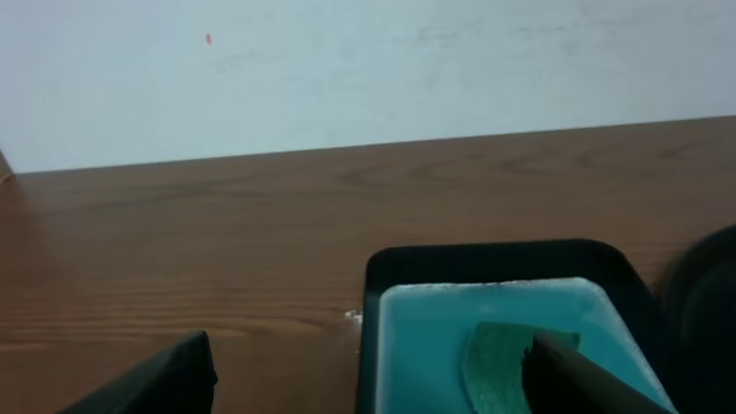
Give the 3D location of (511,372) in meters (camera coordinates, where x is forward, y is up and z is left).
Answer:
(0.241, -0.095, -0.082)

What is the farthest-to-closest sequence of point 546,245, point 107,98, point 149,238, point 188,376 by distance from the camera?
point 107,98, point 149,238, point 546,245, point 188,376

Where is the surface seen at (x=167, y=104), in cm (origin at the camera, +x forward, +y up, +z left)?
(57.0, 13.8, 27.2)

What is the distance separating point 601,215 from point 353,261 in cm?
24.9

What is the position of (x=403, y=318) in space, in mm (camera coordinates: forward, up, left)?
(314, -83, -26)

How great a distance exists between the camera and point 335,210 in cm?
46.3

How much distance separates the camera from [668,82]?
22.66 inches

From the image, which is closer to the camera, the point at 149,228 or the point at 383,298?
the point at 383,298

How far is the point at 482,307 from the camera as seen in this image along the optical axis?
0.315 meters

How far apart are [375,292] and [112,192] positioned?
409mm

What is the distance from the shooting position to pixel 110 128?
1.927ft

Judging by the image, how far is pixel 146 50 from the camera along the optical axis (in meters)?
0.534

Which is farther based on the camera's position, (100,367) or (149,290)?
(149,290)

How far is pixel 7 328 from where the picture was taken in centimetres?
34.7

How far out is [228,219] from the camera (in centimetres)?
46.6

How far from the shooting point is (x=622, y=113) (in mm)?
596

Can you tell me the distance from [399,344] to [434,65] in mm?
387

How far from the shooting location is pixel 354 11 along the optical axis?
51.5 cm

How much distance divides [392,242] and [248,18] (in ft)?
1.096

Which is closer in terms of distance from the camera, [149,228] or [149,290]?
[149,290]

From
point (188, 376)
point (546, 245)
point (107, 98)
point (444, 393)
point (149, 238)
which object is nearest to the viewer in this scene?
point (188, 376)

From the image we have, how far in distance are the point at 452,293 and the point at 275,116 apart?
0.371 meters

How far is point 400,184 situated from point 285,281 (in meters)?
0.195
